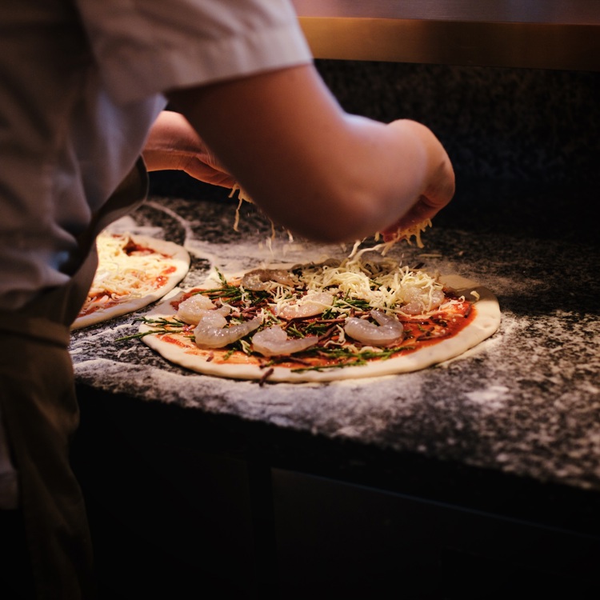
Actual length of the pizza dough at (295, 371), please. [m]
0.302 m

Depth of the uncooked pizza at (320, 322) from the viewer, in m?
0.903 m

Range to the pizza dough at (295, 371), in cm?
83.7 cm

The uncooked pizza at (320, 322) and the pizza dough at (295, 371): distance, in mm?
80 mm

